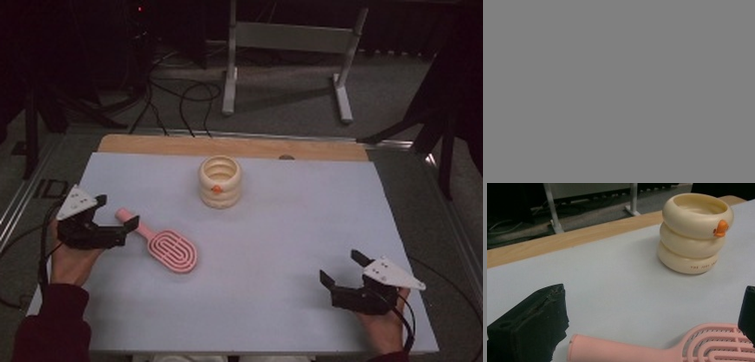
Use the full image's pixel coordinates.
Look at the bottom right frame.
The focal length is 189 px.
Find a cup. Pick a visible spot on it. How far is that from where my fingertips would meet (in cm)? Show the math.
Where the fingertips would meet: at (651, 299), depth ≈ 11.4 cm
Cup: at (694, 231), depth ≈ 25.2 cm
Ahead = object depth - fingertip depth = 25.2 - 11.4 = 13.8 cm
Right of the fingertips ≈ 7.0 cm
Down from the fingertips ≈ -8.2 cm
Distance = √(ahead² + right² + down²) = √(13.8² + 7.0² + (-8.2)²) = 17.5 cm
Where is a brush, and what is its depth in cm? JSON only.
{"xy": [634, 354], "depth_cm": 18.1}
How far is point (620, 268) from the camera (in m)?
0.314
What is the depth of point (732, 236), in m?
0.407
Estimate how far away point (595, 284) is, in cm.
28.5
